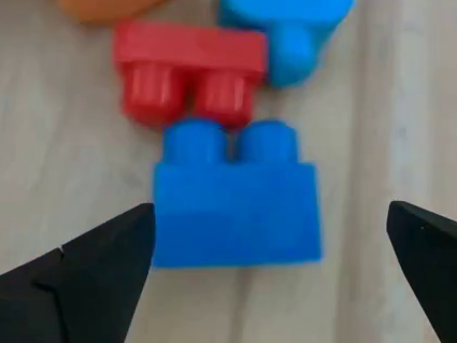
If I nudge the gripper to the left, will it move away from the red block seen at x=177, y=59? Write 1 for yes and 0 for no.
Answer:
0
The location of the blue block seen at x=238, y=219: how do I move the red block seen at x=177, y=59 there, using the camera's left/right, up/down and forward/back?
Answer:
right by 2.6 centimeters / down by 6.6 centimeters / back by 1.4 centimeters
